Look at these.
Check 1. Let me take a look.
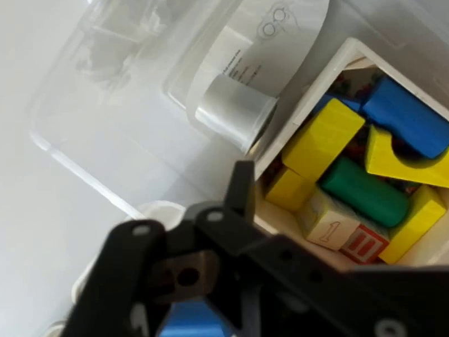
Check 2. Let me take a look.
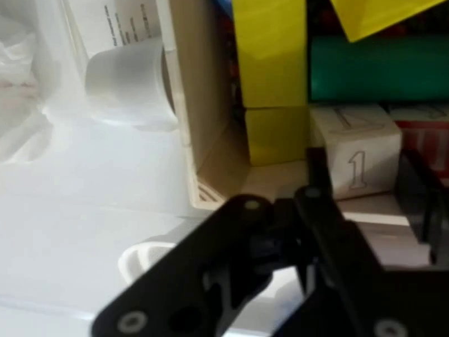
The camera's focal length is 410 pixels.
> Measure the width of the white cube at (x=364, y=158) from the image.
~0.031 m
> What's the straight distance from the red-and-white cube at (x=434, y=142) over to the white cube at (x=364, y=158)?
~0.031 m
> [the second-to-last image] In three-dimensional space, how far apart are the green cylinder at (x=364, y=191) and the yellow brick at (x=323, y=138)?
~0.049 m
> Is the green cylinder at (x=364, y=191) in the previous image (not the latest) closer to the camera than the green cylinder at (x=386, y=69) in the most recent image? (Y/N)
N
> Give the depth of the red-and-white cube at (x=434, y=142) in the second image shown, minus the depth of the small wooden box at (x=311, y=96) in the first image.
-0.082 m
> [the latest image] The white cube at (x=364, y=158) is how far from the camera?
~0.163 m
